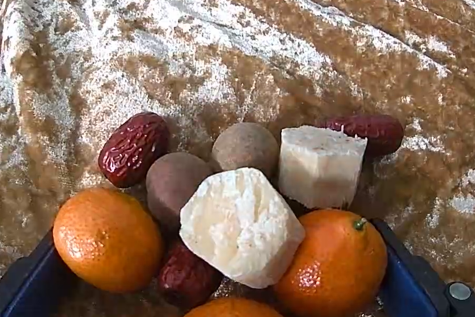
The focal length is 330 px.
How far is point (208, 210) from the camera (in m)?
0.083
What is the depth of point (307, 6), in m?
0.136
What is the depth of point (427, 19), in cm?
14.0
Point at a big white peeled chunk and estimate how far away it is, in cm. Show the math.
Pixel: (236, 223)
Edges: (197, 189), (291, 260)
Size in pixels = √((291 - 197)² + (260 - 189)²) = 118 px
Actual size ≈ 3.1 cm
Distance = focal length × actual size / size in pixels = 330 × 3.1 / 118 = 8.7 cm
